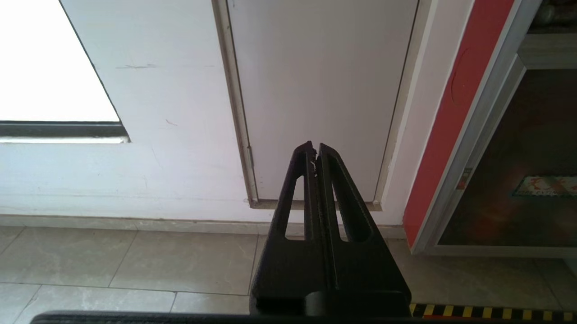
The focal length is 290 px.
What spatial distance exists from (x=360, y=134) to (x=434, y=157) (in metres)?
0.250

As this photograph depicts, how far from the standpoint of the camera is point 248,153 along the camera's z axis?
3.680 ft

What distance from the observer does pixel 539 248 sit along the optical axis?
102.4 cm

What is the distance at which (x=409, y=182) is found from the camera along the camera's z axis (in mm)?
1119

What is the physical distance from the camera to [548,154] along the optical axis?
0.779 metres

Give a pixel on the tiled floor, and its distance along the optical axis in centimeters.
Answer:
[135,261], 130.9 centimeters

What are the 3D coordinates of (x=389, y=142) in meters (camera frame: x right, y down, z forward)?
(0.359, -0.081, 1.051)

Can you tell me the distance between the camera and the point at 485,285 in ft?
3.745

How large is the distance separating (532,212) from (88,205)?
1.774m

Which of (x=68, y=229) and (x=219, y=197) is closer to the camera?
(x=219, y=197)

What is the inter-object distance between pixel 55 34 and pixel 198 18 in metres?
0.509

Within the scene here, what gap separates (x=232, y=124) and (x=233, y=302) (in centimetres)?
70.8

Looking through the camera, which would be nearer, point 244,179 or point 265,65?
point 265,65

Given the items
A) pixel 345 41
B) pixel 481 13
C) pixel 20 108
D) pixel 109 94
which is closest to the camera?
pixel 481 13

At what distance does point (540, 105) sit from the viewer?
692mm

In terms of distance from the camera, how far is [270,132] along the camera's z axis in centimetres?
105.6

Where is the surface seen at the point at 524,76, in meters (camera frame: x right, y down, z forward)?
(0.526, -0.199, 0.648)

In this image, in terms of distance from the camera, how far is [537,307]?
107.5 cm
